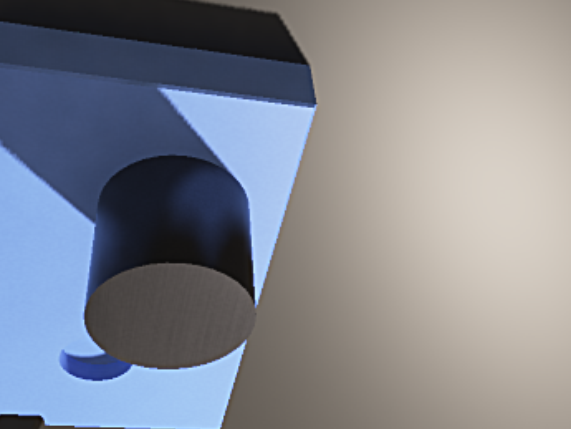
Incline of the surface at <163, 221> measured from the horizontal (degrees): 90 deg
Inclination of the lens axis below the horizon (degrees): 45 deg
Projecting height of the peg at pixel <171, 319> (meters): 0.025 m
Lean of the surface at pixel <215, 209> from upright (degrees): 0 deg
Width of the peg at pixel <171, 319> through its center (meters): 0.027 m
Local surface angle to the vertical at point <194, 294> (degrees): 90 deg
